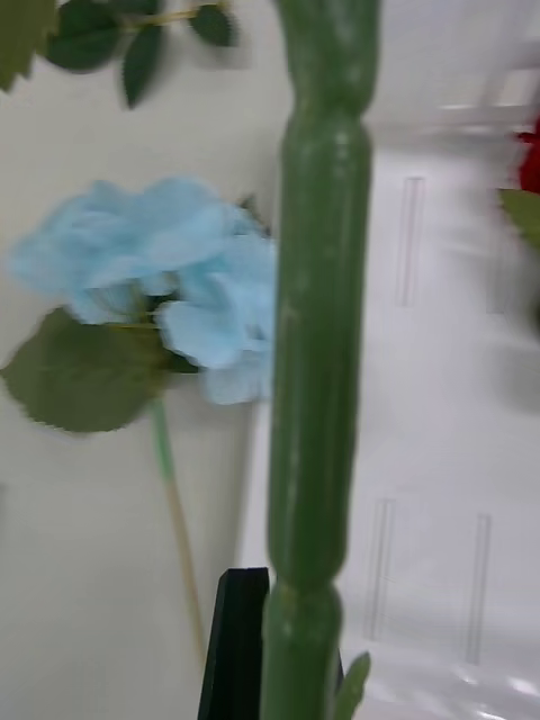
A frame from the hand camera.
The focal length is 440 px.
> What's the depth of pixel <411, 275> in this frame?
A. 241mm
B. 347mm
A
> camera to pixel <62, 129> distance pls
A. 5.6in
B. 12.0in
B
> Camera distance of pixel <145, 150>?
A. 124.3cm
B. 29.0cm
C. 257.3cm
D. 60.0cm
B
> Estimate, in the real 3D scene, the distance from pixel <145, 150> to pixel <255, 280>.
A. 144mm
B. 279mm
A
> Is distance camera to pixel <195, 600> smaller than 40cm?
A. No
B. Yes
B
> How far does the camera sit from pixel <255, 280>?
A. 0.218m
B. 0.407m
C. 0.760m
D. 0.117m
A
